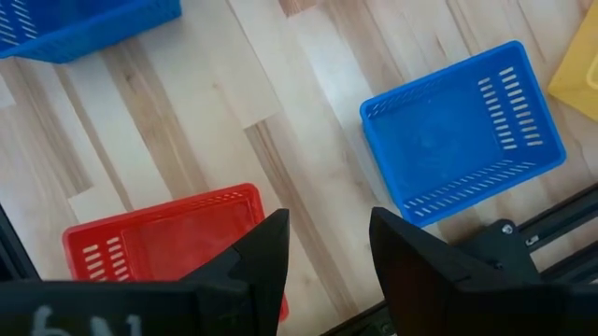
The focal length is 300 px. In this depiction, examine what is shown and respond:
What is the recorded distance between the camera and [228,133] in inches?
11.72

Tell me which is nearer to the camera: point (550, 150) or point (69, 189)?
point (550, 150)

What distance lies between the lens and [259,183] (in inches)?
11.84

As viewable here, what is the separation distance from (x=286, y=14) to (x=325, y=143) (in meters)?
0.134

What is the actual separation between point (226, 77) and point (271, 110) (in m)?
0.054

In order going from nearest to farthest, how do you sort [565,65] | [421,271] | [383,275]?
[421,271]
[383,275]
[565,65]

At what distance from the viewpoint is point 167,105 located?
293 mm

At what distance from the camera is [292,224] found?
30.3 centimetres

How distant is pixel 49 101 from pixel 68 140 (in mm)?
41

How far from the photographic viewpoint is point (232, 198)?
0.277 metres

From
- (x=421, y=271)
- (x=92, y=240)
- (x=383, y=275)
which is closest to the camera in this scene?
(x=421, y=271)

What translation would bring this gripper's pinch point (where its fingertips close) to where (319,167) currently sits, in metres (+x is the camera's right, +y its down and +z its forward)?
(0.005, -0.020, 0.195)

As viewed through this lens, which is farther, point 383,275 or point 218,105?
point 218,105

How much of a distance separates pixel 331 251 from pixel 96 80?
28.2 cm

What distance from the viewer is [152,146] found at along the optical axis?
29.3 centimetres

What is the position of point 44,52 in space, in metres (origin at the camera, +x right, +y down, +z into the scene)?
(-0.215, -0.097, 0.249)

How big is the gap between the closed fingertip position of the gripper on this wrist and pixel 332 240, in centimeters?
20.5

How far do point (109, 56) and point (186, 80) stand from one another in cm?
7.6

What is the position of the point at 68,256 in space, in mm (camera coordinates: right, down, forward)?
(-176, 65, 226)

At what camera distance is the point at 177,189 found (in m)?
0.295

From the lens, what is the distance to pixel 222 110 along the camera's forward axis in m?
0.297

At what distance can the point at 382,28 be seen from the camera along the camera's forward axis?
1.008 ft

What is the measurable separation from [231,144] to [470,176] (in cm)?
24.0

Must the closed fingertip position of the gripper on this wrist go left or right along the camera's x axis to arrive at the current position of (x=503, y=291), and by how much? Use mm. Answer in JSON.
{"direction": "right", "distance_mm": 18}

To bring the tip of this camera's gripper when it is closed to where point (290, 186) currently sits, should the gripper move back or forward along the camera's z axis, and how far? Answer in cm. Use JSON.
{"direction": "forward", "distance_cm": 19.4}

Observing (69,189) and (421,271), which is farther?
(69,189)

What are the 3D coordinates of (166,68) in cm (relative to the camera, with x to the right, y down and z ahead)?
(-13.2, -9.7, 29.3)
